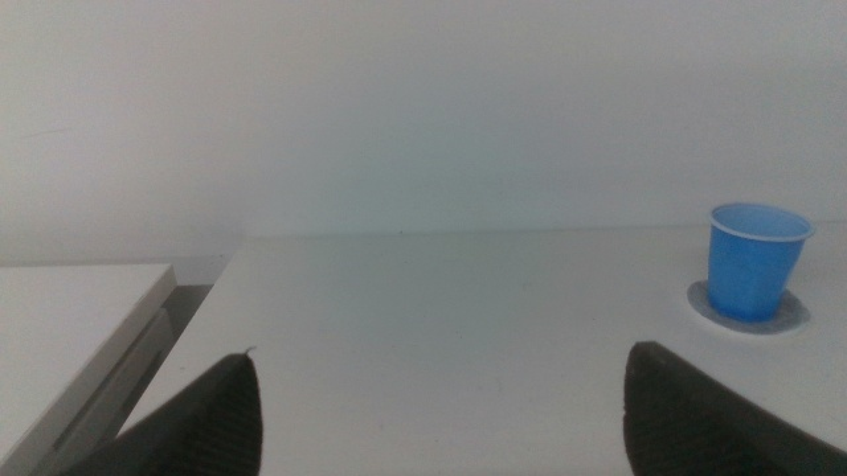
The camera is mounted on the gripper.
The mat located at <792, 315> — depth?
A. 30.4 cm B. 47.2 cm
B
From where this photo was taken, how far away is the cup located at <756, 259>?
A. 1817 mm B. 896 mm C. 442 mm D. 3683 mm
C
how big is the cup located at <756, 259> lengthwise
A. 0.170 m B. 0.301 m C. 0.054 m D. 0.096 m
D
